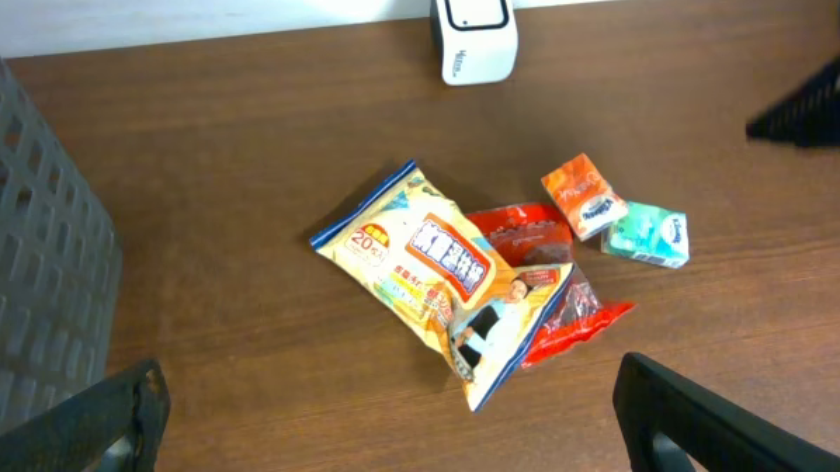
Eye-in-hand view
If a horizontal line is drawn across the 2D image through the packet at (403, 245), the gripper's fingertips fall below it.
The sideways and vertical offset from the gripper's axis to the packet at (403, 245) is 0.008 m right and 0.127 m down.
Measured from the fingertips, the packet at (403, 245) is 0.312 m away.
